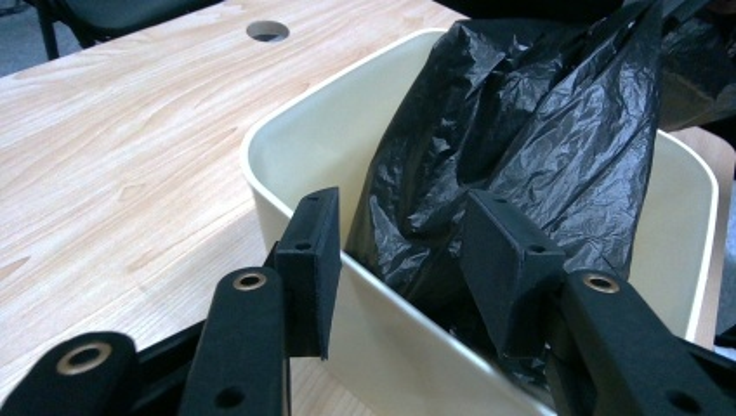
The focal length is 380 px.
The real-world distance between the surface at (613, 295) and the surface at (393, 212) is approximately 0.091 metres.
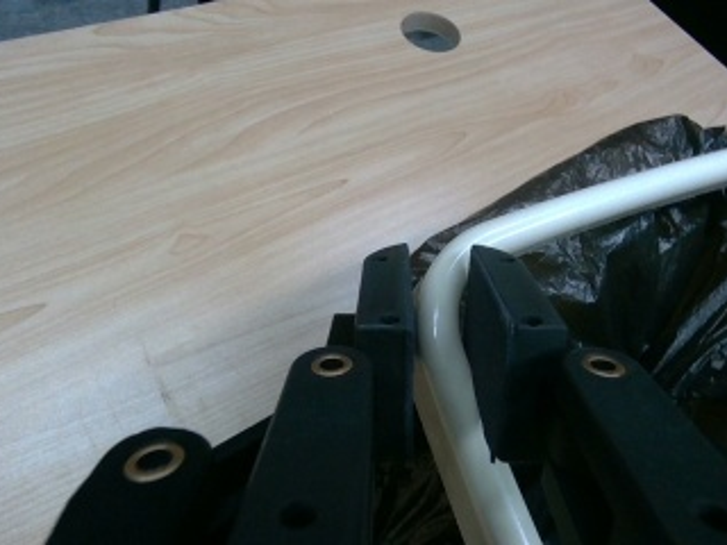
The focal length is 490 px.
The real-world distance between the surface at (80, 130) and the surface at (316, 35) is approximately 0.180 metres.
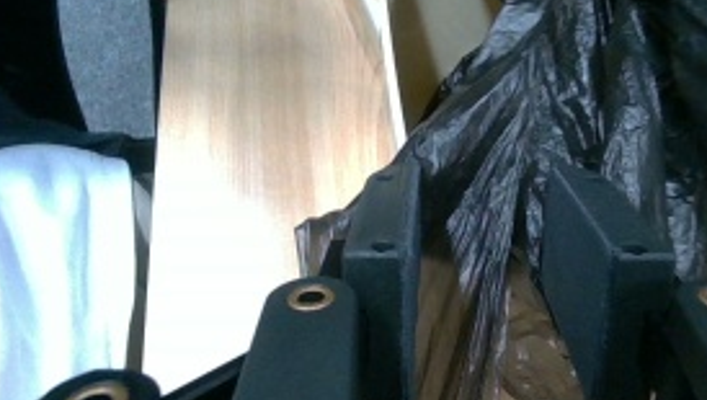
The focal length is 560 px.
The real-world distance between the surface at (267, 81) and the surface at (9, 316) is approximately 0.172 metres.
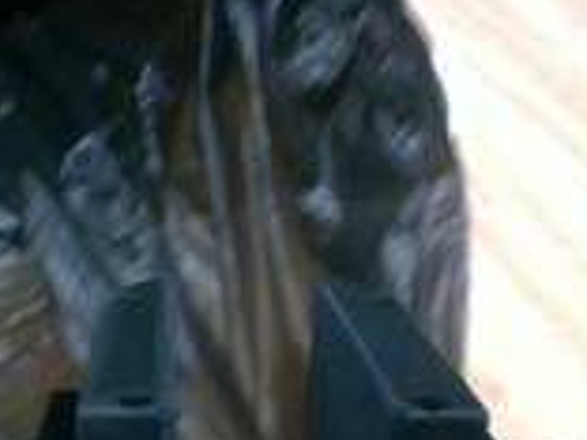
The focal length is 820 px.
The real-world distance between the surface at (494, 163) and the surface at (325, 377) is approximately 0.308 metres.
